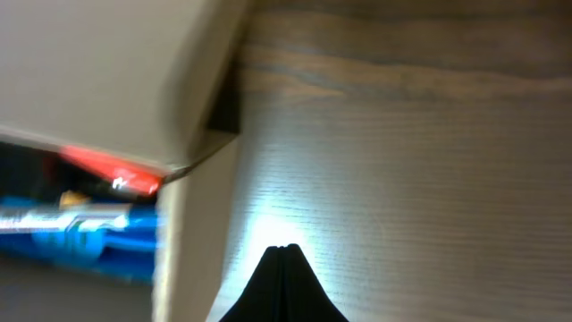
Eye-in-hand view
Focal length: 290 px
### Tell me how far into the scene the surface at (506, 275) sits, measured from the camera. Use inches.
8.2 in or so.

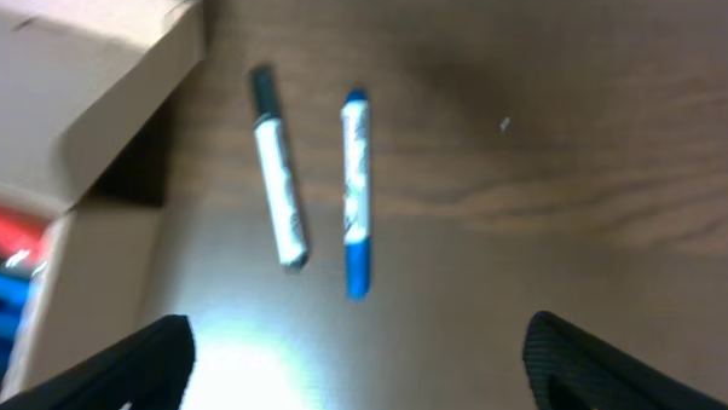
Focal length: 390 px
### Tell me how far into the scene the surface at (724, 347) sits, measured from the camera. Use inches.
11.6 in or so.

